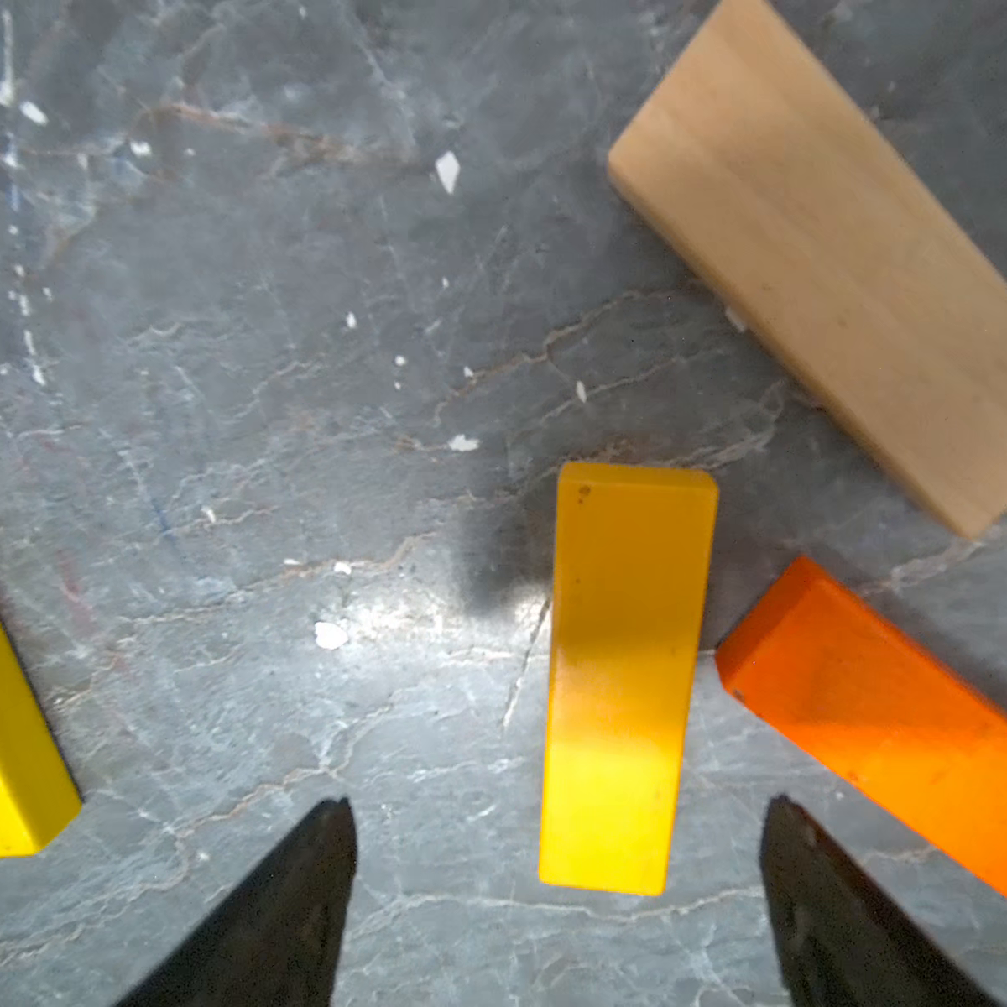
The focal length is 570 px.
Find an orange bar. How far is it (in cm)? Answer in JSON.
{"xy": [822, 665], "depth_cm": 11.2}
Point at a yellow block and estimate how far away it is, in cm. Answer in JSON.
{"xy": [632, 515], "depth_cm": 10.4}
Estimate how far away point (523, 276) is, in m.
0.11
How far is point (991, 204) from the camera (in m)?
0.10
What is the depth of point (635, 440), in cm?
11.6
